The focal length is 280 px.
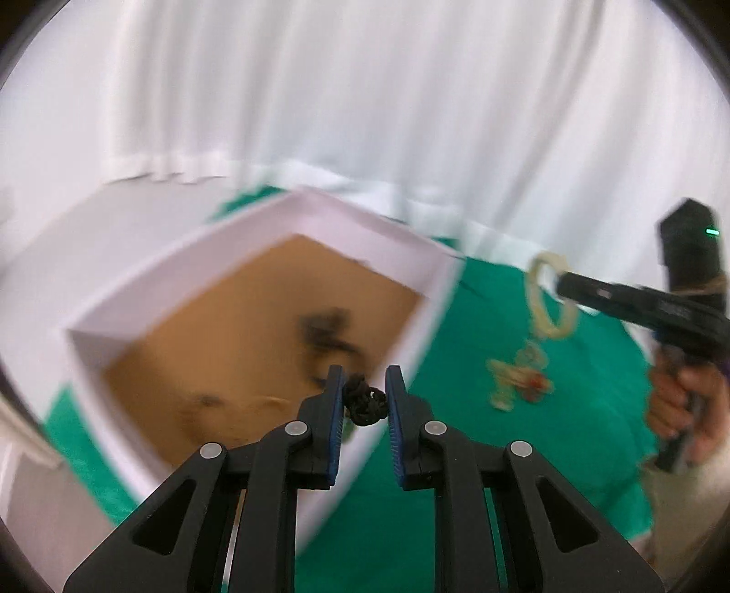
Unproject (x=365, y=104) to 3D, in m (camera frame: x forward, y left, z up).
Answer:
(0.503, -0.008, 0.430)

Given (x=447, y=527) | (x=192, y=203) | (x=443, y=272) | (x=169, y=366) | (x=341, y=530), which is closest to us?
(x=447, y=527)

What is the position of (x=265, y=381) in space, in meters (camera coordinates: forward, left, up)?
(0.307, 0.113, -0.093)

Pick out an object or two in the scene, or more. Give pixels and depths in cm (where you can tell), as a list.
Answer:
- white box (137, 292): 25.5 cm
- dark beaded bracelet (363, 404)

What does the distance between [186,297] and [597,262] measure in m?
0.891

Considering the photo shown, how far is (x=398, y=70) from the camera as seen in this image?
0.445 meters

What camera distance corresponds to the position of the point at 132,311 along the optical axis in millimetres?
257

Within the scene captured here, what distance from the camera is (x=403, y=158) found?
57.4cm

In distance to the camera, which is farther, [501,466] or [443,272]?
[443,272]

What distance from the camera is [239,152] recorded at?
1.953 ft

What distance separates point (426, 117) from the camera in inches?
19.45

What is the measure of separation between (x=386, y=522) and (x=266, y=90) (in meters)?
0.773

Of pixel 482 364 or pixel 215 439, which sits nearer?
pixel 215 439

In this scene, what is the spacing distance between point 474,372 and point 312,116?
64.3cm

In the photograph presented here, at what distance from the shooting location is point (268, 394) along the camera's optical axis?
0.968 ft

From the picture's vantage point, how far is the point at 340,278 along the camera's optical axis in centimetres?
47.2

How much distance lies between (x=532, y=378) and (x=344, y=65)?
2.393 feet

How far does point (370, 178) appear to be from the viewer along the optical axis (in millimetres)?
629
